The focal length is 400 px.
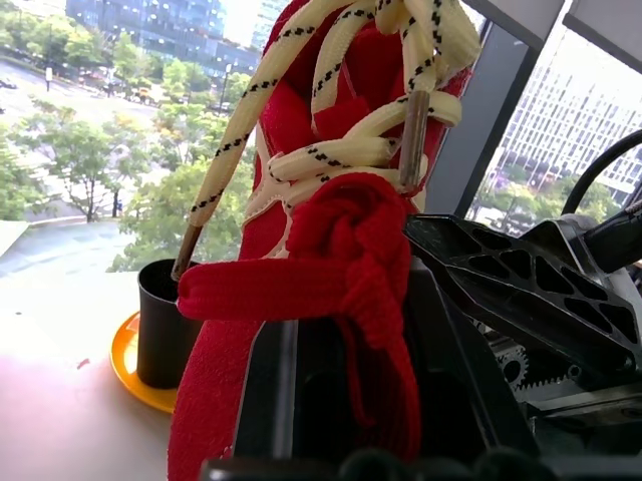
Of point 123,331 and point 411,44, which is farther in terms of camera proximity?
point 123,331

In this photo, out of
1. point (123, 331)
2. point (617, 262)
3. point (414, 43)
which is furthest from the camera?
point (123, 331)

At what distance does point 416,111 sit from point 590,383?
0.081 m

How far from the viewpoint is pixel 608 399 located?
9.6 cm

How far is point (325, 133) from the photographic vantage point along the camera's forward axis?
0.102 meters

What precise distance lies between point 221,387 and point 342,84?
0.081 m

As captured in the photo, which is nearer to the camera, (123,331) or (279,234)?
(279,234)

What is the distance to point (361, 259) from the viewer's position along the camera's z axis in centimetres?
6.5

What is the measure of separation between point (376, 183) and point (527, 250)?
0.179 feet

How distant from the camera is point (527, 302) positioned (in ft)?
0.306

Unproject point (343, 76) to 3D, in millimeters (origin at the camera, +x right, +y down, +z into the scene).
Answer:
(6, -43, 102)

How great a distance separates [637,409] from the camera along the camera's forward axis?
0.309ft

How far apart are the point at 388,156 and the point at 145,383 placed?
0.416 meters

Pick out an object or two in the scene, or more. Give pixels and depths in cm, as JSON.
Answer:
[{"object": "yellow saucer", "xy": [127, 368], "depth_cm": 42.8}]

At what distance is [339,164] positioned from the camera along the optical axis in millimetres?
91

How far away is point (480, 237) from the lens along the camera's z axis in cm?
10.1

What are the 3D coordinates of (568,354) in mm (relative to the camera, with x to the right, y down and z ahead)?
(61, 27, 95)

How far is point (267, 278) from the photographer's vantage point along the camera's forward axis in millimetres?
63
